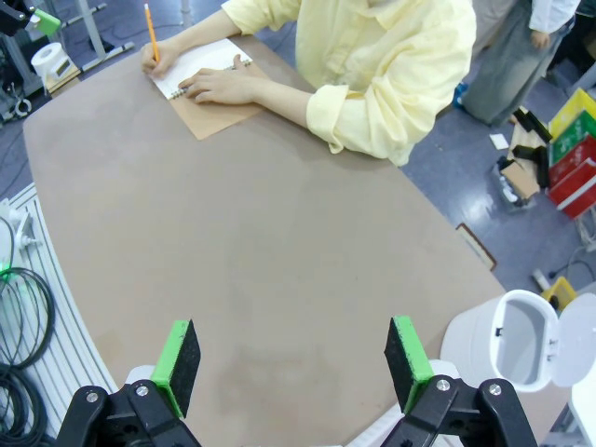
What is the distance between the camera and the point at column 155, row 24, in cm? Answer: 214.1 cm
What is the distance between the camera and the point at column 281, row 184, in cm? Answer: 56.1 cm
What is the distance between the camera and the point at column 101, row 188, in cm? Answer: 52.8 cm
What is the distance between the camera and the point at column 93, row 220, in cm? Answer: 50.3 cm
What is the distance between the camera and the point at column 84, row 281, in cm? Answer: 46.0 cm
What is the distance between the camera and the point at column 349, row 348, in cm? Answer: 46.2 cm
